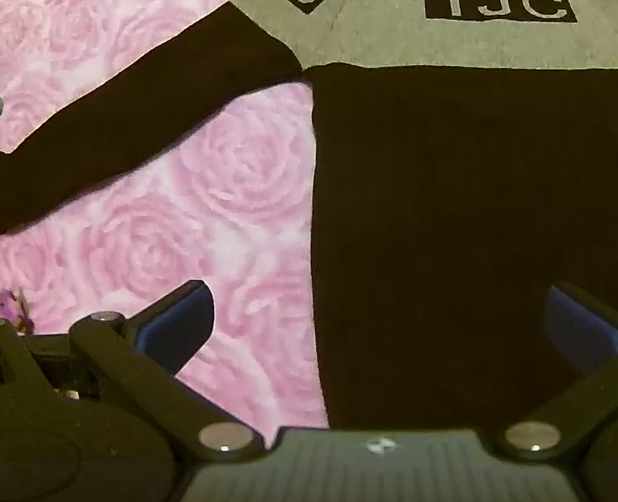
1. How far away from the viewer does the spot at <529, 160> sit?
About 418 mm.
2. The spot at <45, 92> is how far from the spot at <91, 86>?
About 61 mm.
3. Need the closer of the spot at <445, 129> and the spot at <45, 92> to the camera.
The spot at <445, 129>.
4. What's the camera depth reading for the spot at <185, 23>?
About 508 mm.
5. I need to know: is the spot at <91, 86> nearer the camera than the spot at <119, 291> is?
No.
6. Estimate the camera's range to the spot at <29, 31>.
About 534 mm.
